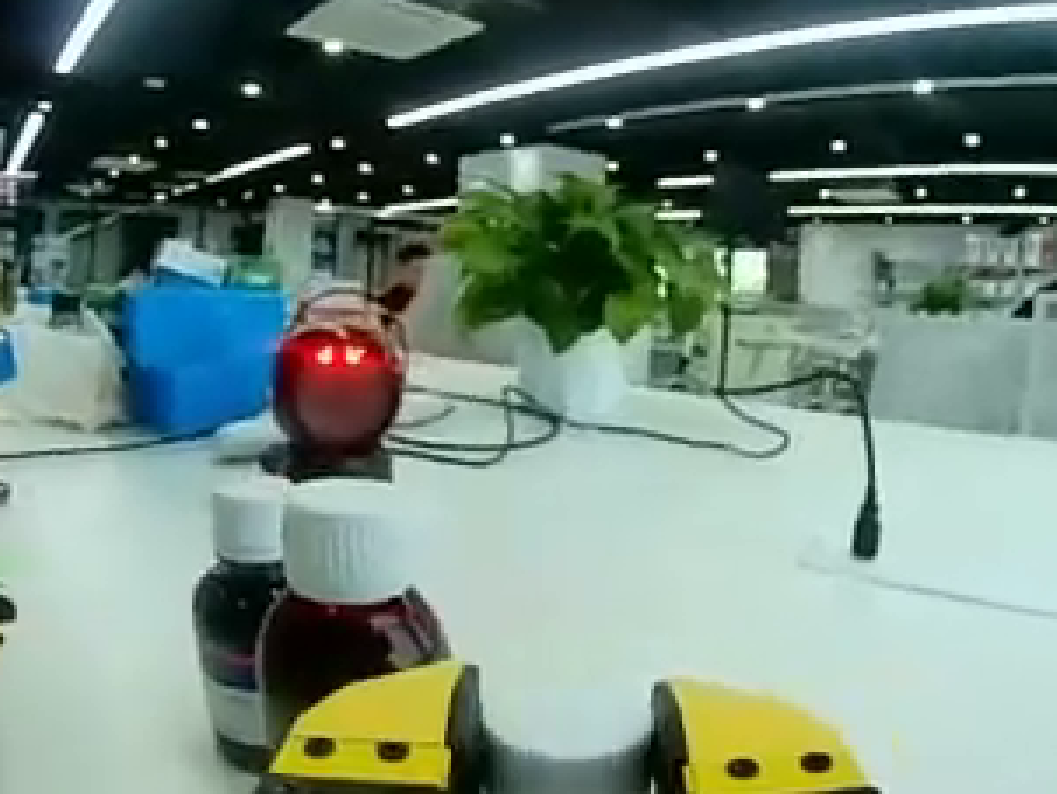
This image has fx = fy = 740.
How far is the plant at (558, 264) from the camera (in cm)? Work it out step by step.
Real span ≈ 30.6 cm
Edge pixels: (462, 278), (705, 244)
Apparent span = √((705 − 462)² + (278 − 244)²) = 245 px
Distance = focal length × real span ÷ apparent span = 740 × 30.6 ÷ 245 = 92.4 cm
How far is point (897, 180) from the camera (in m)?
4.820
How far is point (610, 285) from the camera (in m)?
0.869
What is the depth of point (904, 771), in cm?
21.2
